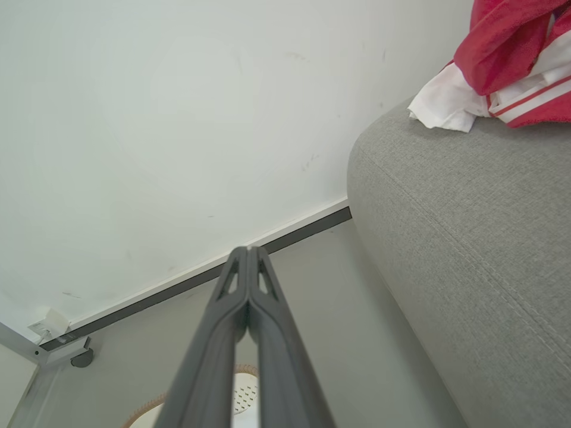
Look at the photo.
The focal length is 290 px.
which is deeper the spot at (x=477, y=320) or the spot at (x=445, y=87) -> spot at (x=445, y=87)
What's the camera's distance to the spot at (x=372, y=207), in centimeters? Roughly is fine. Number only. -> 39
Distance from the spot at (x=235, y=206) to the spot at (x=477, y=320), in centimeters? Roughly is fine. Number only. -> 61
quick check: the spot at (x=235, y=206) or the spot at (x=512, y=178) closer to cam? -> spot at (x=512, y=178)
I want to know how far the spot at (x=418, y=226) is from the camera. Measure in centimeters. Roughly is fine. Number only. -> 30
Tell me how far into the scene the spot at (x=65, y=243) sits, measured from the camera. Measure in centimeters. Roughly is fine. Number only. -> 73
